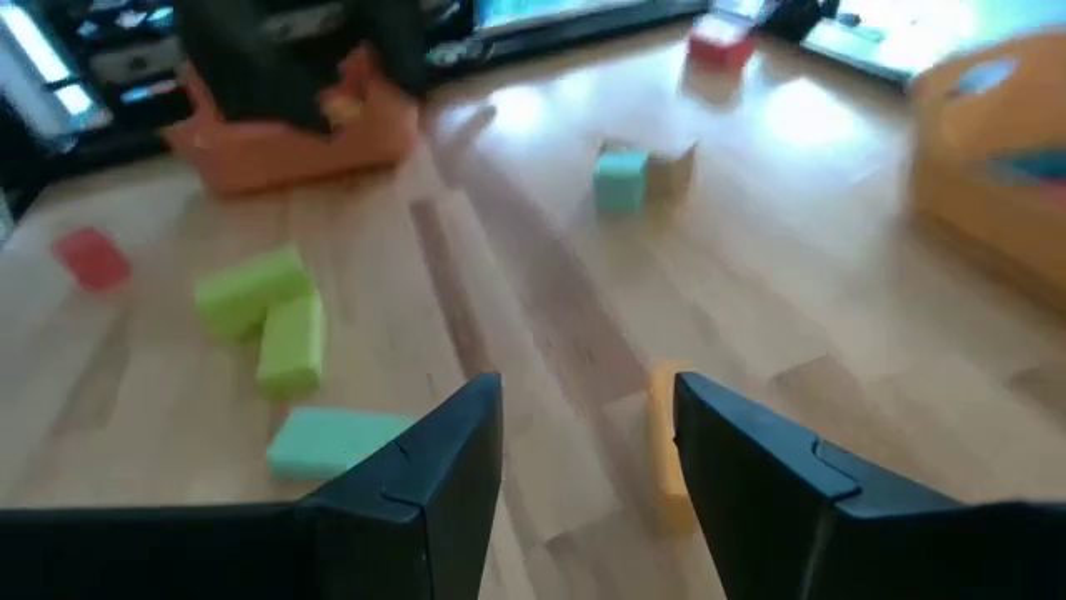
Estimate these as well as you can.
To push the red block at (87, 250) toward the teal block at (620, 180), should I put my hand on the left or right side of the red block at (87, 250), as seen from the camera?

left

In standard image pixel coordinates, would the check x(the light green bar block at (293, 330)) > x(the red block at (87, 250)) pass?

yes

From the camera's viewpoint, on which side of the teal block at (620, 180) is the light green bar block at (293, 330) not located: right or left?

right

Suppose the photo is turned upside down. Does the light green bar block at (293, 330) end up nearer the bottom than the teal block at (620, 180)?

no

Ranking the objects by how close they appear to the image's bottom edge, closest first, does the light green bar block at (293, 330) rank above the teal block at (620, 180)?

yes

